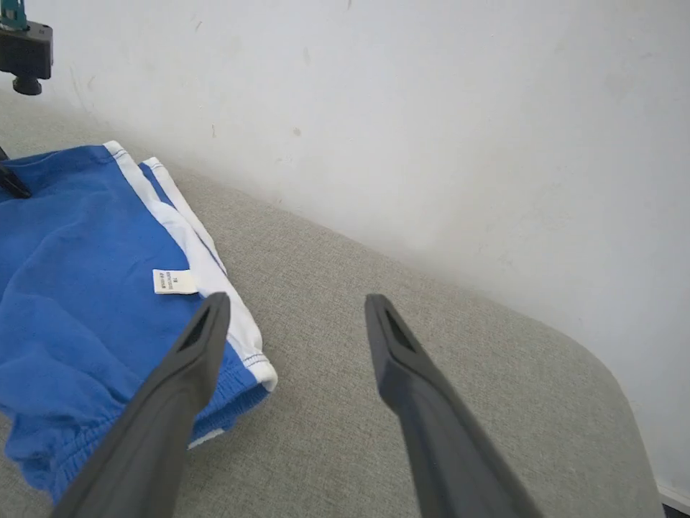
Q: I'd like to know which is nearer the camera: pixel <34, 224> or pixel <254, 33>. Answer in JSON.
A: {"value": "pixel <34, 224>"}
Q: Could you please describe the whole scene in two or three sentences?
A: A blue garment with white trim lies on a grey fabric-like surface, in front of a plain white wall with a few faint marks. Two dark gripper fingers reach in from the bottom of the view. Part of another dark device can be seen at the left edge.
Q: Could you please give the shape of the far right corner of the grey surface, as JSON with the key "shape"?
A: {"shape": "rounded"}
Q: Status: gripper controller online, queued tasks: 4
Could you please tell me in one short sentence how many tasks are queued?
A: There are 4 tasks queued.
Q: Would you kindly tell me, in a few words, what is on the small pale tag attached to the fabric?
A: Small printed text
Q: I'd like to know how much farther the white wall seen at <486, 108> is than the garment seen at <57, 287> from where the camera is. [inches] Answer in JSON.
A: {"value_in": 7.0}
